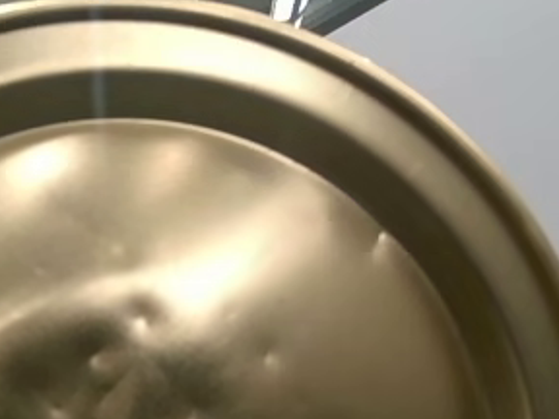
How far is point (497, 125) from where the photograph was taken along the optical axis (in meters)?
0.45

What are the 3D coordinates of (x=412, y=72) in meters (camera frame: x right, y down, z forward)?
(0.075, -0.077, 0.450)

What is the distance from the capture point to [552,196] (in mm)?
451

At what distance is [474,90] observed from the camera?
452mm

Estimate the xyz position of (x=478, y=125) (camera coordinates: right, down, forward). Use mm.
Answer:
(112, -47, 450)

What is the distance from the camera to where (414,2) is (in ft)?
1.49

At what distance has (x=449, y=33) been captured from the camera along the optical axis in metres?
0.45

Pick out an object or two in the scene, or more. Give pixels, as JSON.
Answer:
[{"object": "golden metal lid", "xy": [152, 243]}]

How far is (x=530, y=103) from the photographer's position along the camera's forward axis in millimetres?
454

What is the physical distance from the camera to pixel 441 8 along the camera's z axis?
45.4 centimetres

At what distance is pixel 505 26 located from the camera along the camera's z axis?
1.496 ft
